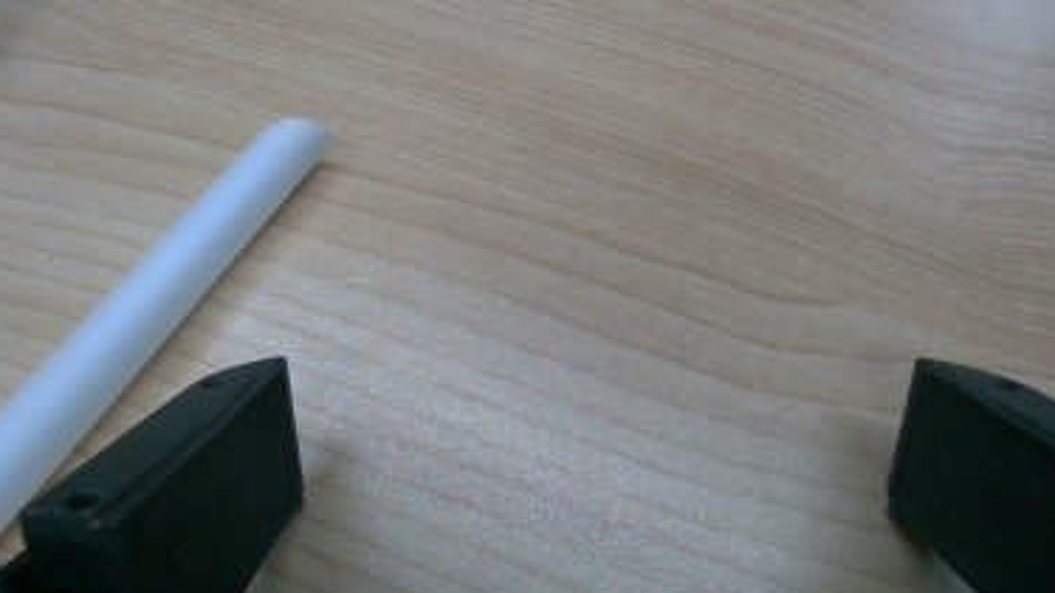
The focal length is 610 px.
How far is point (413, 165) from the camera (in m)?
0.127
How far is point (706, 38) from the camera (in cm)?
14.2
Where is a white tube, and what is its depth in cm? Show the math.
Position in the image: (26, 439)
Edge pixels: (98, 308), (151, 354)
Span in pixels = sqrt((151 - 98)^2 + (354 - 308)^2) = 70 px
Physical span ≈ 1.1 cm
Depth = focal length * physical span / span in pixels = 610 * 1.1 / 70 = 9.6 cm
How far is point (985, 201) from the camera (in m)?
0.120
